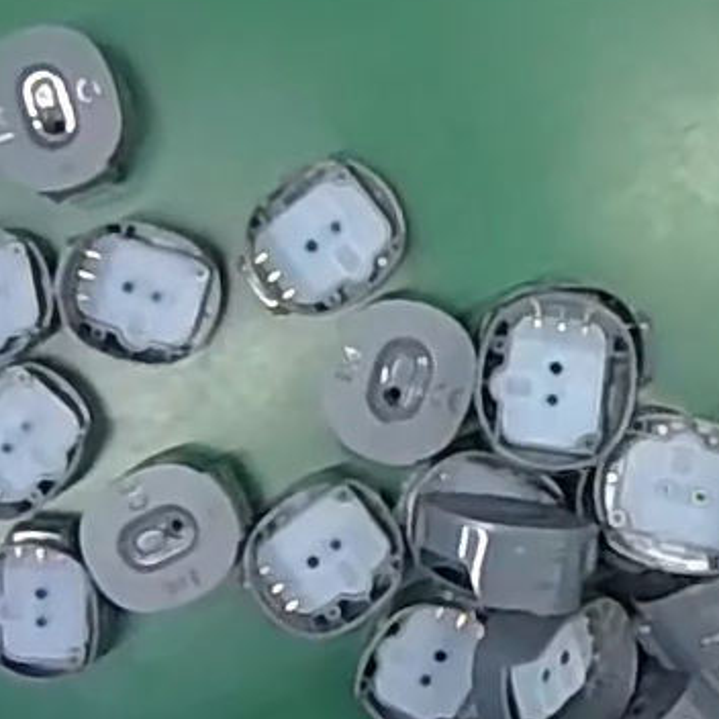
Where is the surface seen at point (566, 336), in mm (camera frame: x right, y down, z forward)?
(34, -4, 200)

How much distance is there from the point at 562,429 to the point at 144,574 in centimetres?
7.7

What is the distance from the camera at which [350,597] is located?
215 millimetres

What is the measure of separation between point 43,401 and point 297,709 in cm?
7.5

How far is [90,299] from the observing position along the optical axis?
0.692 ft

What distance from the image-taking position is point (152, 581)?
21.0cm

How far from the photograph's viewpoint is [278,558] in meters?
0.216

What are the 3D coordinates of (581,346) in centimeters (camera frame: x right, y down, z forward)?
(3.6, -0.2, 20.0)

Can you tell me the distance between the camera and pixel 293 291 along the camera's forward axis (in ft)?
0.695

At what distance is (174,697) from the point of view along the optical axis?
22.7cm

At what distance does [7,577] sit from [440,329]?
91mm

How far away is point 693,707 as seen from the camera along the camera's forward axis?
0.200m

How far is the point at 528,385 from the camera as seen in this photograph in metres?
0.200

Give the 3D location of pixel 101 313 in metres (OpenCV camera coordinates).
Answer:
(-0.046, -0.008, 0.211)

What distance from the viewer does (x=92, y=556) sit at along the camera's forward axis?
0.209 m

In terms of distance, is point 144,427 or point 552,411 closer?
point 552,411

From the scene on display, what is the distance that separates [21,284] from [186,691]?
83 mm

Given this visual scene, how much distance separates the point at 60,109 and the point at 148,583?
8.5 cm

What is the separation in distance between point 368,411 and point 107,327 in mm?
49
